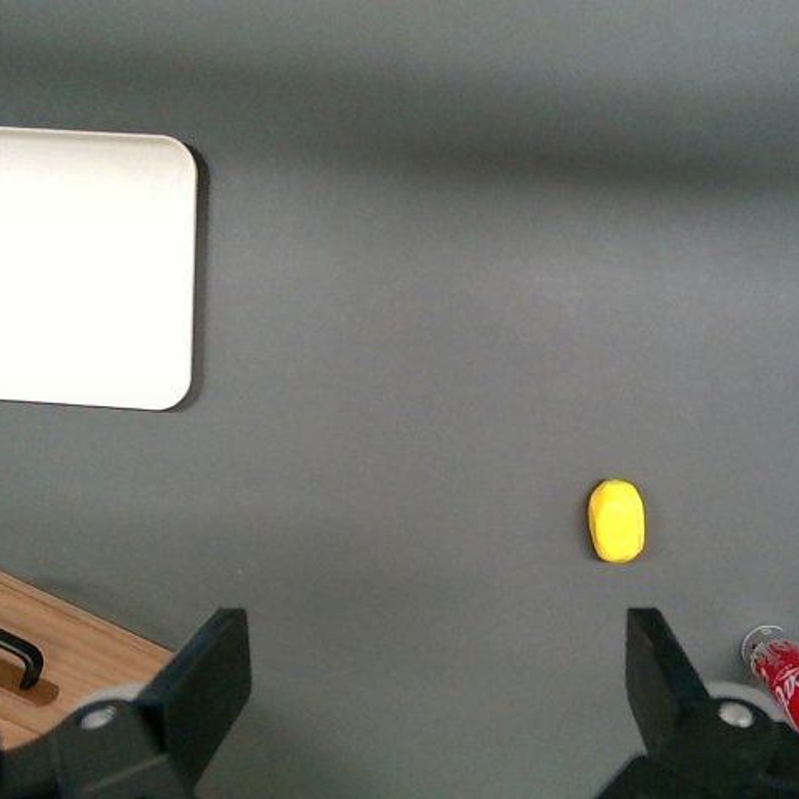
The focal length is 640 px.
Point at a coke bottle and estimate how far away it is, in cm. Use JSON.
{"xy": [796, 679], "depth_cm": 54.4}
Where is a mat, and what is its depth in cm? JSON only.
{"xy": [511, 250], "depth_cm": 61.7}
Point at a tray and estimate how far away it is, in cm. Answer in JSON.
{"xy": [55, 268], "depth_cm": 62.9}
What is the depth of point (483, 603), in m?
0.647
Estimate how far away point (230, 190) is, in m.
0.619
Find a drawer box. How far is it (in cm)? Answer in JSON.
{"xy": [14, 650], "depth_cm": 52.6}
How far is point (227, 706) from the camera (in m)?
0.130
